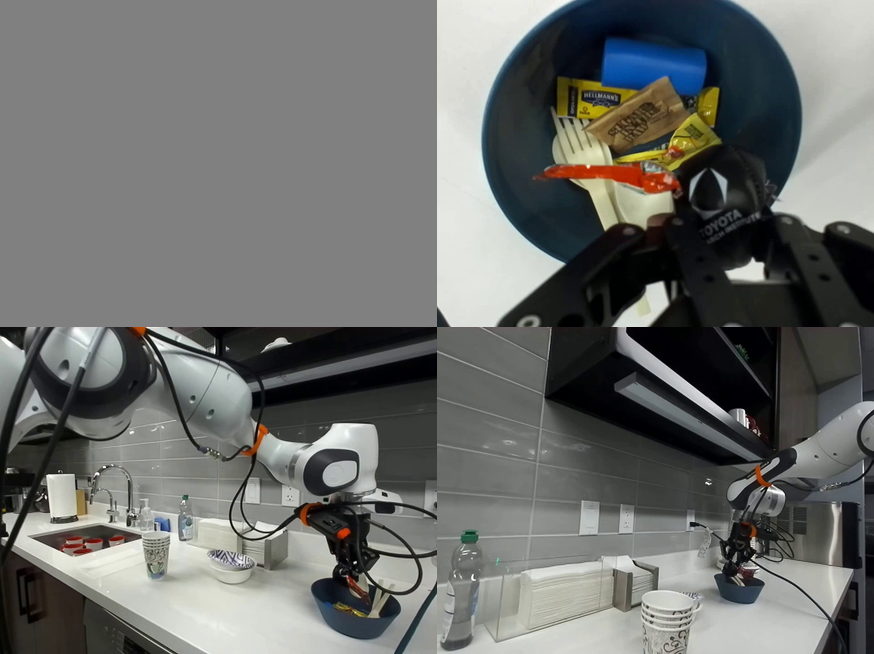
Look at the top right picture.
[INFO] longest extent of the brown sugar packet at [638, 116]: 55 mm.
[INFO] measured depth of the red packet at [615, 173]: 175 mm.
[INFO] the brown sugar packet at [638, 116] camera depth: 204 mm.
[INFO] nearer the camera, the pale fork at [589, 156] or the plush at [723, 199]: The plush.
